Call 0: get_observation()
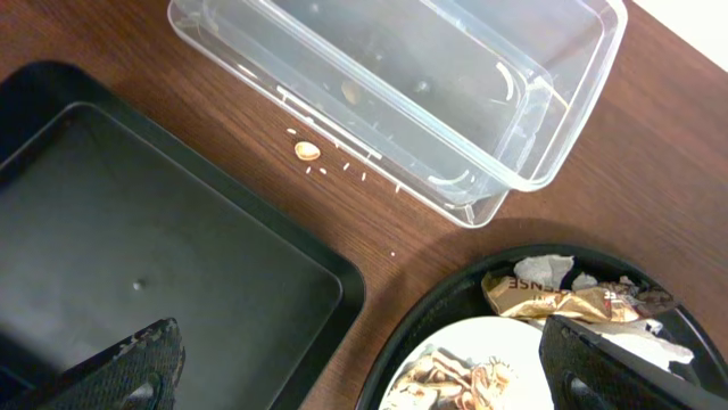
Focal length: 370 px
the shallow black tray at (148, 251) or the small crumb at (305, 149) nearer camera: The shallow black tray.
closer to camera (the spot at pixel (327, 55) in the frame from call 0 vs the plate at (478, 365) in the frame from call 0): The spot at pixel (327, 55) in the frame from call 0.
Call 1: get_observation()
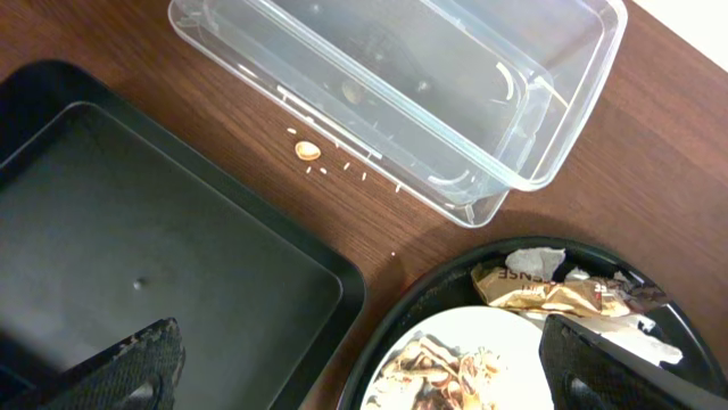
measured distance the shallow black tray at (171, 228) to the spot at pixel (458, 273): 23.0cm.
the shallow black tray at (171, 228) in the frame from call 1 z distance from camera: 27.3cm.
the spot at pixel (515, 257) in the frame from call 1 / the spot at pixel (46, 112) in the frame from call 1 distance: 38.3cm.
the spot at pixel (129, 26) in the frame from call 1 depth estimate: 30.2cm.
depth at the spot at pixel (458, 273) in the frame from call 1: 31.2cm.
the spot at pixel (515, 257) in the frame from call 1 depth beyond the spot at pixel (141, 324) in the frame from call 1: 6.3cm.
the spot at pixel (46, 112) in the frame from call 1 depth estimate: 26.5cm.
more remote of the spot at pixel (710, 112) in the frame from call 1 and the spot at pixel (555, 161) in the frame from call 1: The spot at pixel (710, 112) in the frame from call 1.
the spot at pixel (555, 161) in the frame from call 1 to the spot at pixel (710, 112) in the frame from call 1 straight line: 35.2cm.
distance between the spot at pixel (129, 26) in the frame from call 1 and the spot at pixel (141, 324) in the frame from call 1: 23.8cm.
